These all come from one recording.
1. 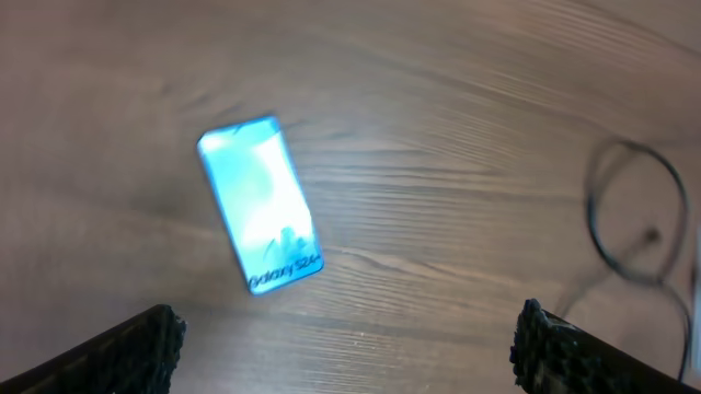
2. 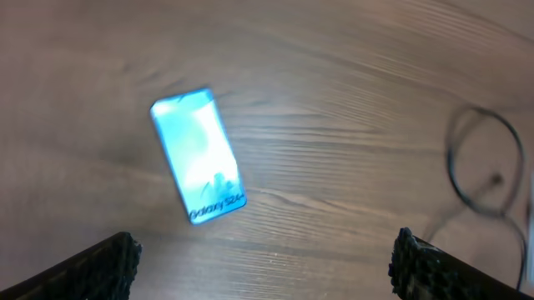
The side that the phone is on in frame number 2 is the left.
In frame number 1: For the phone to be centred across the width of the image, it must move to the right.
